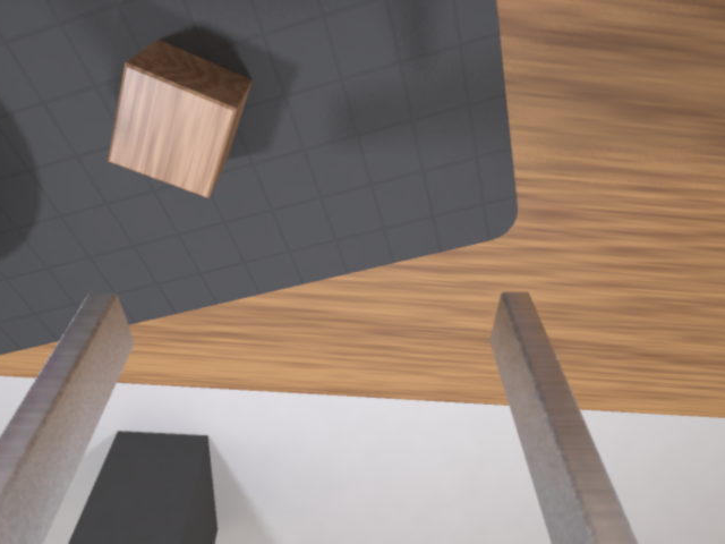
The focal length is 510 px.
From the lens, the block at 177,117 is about eighteen centimetres away.
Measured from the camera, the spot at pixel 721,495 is one hundred seventy-one centimetres away.
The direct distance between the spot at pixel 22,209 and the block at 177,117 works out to twelve centimetres.
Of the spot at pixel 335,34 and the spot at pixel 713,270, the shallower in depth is the spot at pixel 335,34.
